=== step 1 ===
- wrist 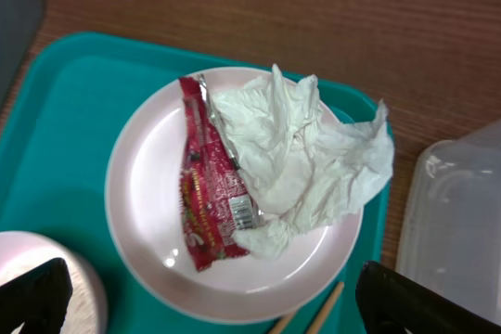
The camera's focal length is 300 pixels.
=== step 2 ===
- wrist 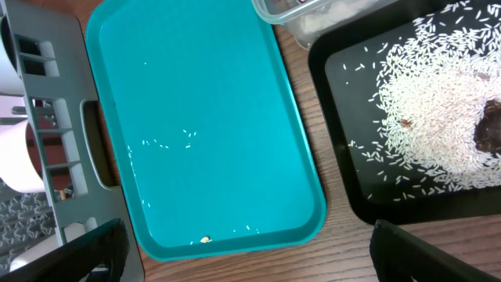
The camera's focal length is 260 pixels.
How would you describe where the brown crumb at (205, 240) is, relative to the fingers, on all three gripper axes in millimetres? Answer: left: 62, down: 206, forward: 195
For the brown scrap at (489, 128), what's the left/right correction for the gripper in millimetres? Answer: right: 209
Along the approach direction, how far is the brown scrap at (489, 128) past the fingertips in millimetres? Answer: 134
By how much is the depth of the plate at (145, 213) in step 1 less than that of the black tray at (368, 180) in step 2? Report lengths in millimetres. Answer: 37
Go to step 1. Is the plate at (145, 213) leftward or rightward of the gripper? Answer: left
